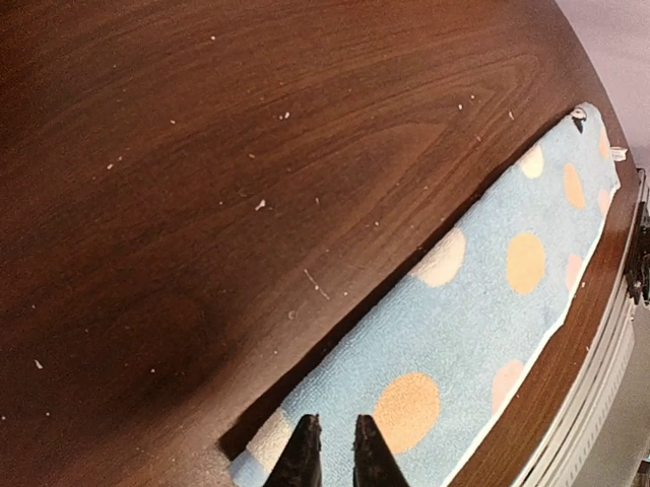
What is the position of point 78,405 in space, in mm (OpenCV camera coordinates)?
(-105, 63, 105)

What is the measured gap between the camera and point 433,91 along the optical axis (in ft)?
0.666

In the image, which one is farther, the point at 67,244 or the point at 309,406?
the point at 309,406

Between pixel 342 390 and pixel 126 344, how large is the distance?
0.097 metres

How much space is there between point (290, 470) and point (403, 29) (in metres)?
0.251

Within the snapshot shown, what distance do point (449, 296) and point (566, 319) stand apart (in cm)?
16.6

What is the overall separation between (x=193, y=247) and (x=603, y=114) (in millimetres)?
572

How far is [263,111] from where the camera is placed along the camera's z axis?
0.152 metres

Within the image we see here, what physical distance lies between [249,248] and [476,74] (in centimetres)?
22.2

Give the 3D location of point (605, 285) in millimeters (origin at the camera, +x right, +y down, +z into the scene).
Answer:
(315, 37, 308)

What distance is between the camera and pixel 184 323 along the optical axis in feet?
0.423

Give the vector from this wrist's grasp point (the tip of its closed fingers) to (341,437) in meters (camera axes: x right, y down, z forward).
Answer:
(0.003, 0.034, 0.053)

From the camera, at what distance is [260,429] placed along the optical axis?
131 millimetres

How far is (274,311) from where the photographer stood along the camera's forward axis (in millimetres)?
146

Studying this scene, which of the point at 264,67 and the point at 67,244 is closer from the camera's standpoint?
the point at 67,244

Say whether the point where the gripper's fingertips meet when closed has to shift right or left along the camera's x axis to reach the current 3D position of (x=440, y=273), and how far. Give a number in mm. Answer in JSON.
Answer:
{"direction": "right", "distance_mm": 57}

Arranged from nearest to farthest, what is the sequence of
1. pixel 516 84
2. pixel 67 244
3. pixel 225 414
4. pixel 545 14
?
pixel 67 244, pixel 225 414, pixel 516 84, pixel 545 14

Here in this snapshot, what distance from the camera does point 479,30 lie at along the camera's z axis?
0.800 feet

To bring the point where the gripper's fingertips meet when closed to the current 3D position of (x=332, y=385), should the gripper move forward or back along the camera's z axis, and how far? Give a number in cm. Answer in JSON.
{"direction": "forward", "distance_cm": 5.4}

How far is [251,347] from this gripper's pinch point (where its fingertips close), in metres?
0.061

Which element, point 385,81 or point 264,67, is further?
point 385,81

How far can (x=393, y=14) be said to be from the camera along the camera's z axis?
19.8cm

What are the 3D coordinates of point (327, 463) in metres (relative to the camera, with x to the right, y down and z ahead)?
(-0.003, 0.099, 0.141)

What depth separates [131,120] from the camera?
4.89 inches

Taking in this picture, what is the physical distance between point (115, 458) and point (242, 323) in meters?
0.086

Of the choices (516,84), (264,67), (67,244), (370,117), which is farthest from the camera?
(516,84)

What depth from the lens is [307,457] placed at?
7.0 centimetres
